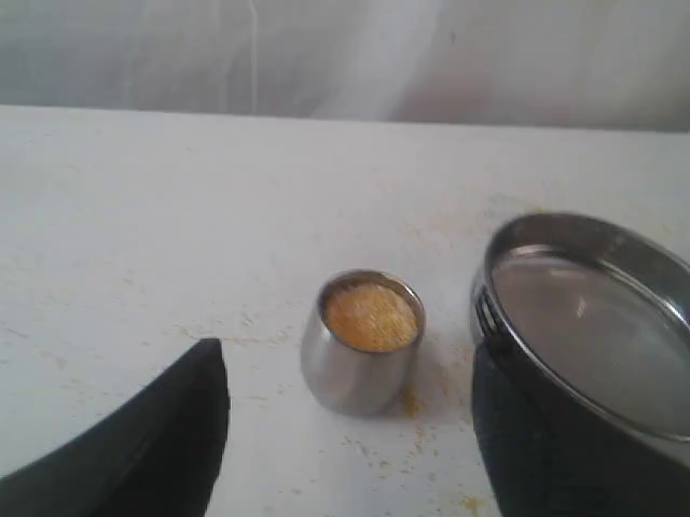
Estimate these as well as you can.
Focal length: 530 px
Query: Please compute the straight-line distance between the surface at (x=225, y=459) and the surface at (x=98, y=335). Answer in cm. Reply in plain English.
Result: From the surface at (x=225, y=459) to the surface at (x=98, y=335) it is 12.7 cm.
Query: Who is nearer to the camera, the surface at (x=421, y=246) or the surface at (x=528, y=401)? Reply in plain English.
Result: In this photo, of the surface at (x=421, y=246) and the surface at (x=528, y=401), the one closer to the camera is the surface at (x=528, y=401).
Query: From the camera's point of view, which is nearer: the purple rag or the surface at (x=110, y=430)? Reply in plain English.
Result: I can't answer that: there isn't a purple rag in the photo.
